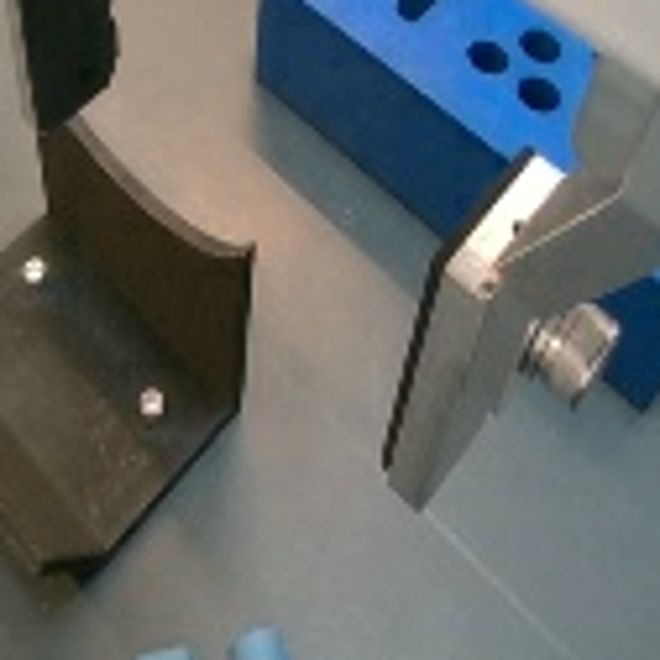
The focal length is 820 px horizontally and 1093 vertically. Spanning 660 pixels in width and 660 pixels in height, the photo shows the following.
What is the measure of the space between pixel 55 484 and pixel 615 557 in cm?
22.0

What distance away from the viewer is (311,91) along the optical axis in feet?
1.381

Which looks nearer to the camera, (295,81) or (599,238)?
(599,238)

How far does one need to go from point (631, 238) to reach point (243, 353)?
23.2 cm

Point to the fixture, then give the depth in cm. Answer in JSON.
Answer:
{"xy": [60, 374], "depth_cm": 33.0}

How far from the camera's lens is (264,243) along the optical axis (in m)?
0.390

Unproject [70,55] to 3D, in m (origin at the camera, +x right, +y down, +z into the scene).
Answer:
(-0.052, -0.042, 0.161)

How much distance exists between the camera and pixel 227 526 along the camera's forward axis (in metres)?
0.317

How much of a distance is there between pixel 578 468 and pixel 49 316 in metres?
0.227

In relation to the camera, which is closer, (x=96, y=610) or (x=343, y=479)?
(x=96, y=610)

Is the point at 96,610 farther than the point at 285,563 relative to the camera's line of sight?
No

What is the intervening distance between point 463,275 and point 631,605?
249mm

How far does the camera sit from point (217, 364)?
32.8 cm

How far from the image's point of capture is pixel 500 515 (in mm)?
338

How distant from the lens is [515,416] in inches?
14.28

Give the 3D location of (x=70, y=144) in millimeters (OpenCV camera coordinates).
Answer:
(-106, -58, 327)

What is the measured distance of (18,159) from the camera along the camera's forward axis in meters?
0.395

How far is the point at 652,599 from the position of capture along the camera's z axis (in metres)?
0.331
